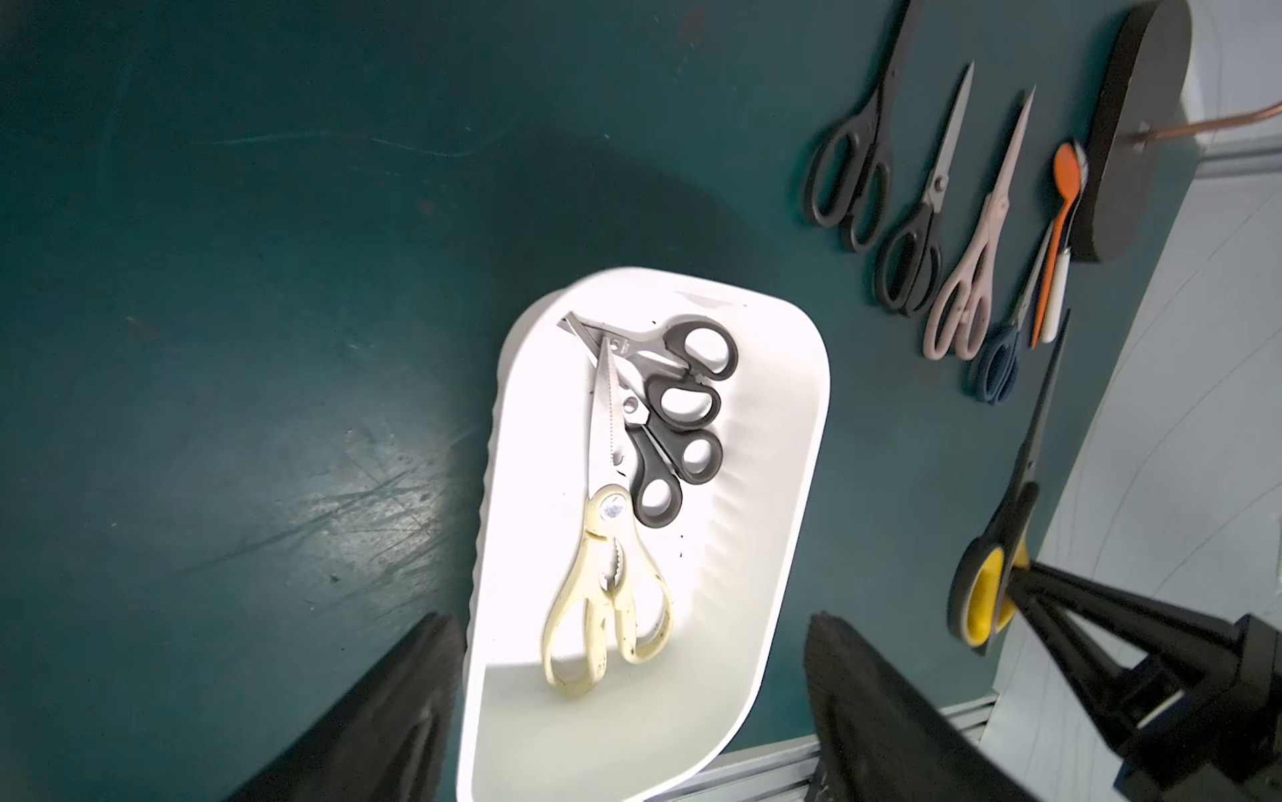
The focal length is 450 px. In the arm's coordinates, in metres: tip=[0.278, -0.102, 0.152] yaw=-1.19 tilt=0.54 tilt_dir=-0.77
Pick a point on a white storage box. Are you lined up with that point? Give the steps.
White storage box: at (621, 742)
Where the gripper would land: (495, 432)
Gap right in the image ~ 0.050 m
Gap up in the image ~ -0.175 m
Image right, in the arm's axes = (cos(yaw), sin(yaw)) = (cos(-1.19), sin(-1.19)) = (0.372, -0.928)
Image up, in the arm's axes = (-sin(yaw), cos(yaw)) = (0.928, 0.372)
Move = gap right * image right + gap up * image up = 0.050 * (0.372, -0.928) + (-0.175) * (0.928, 0.372) = (-0.144, -0.111) m
New position = tip + move = (0.278, -0.102) + (-0.144, -0.111) = (0.134, -0.213) m
Length of the move = sqrt((-0.144)**2 + (-0.111)**2) = 0.182 m
Lined up (within 0.02 m)? 0.182 >= 0.02, so no
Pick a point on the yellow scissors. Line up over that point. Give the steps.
Yellow scissors: at (611, 561)
Where the gripper would land: (495, 432)
Gap right in the image ~ 0.057 m
Gap up in the image ~ -0.080 m
Image right, in the arm's axes = (cos(yaw), sin(yaw)) = (cos(-1.19), sin(-1.19)) = (0.372, -0.928)
Image up, in the arm's axes = (-sin(yaw), cos(yaw)) = (0.928, 0.372)
Move = gap right * image right + gap up * image up = 0.057 * (0.372, -0.928) + (-0.080) * (0.928, 0.372) = (-0.053, -0.083) m
New position = tip + move = (0.278, -0.102) + (-0.053, -0.083) = (0.225, -0.185) m
Length of the move = sqrt((-0.053)**2 + (-0.083)**2) = 0.098 m
Lined up before the move (within 0.02 m)? 0.098 >= 0.02, so no
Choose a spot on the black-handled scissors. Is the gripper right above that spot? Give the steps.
Black-handled scissors: at (910, 248)
Where the gripper would land: (495, 432)
Gap right in the image ~ 0.295 m
Gap up in the image ~ 0.082 m
Image right, in the arm's axes = (cos(yaw), sin(yaw)) = (cos(-1.19), sin(-1.19)) = (0.372, -0.928)
Image up, in the arm's axes = (-sin(yaw), cos(yaw)) = (0.928, 0.372)
Move = gap right * image right + gap up * image up = 0.295 * (0.372, -0.928) + 0.082 * (0.928, 0.372) = (0.186, -0.243) m
New position = tip + move = (0.278, -0.102) + (0.186, -0.243) = (0.464, -0.345) m
Length of the move = sqrt(0.186**2 + (-0.243)**2) = 0.306 m
Lined up (within 0.02 m)? 0.306 >= 0.02, so no
